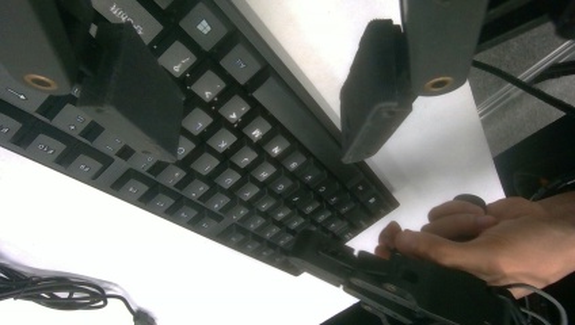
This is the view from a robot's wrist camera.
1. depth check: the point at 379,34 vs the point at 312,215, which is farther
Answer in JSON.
{"result": "point at 312,215"}
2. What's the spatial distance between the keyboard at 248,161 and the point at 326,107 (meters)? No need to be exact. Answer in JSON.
{"result_m": 0.06}
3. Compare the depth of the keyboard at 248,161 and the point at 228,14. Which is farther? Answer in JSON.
{"result": "keyboard at 248,161"}
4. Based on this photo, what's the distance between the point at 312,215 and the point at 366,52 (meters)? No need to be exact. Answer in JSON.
{"result_m": 0.18}
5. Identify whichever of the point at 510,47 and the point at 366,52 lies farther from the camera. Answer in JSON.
{"result": "point at 510,47"}
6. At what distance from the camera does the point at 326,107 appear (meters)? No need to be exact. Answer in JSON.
{"result_m": 0.20}
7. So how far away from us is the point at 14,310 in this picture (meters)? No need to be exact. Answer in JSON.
{"result_m": 0.25}
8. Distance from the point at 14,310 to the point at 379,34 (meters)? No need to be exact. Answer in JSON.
{"result_m": 0.35}
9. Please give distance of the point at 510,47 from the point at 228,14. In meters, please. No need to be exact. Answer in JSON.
{"result_m": 1.23}
